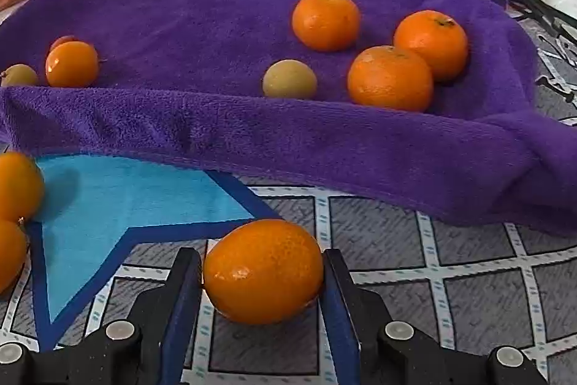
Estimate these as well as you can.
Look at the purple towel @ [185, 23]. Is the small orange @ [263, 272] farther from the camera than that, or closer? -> closer
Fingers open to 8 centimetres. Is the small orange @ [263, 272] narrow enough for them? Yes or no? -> yes
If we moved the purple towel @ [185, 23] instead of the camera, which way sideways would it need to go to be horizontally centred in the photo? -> right
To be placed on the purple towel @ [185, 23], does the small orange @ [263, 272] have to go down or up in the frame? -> up
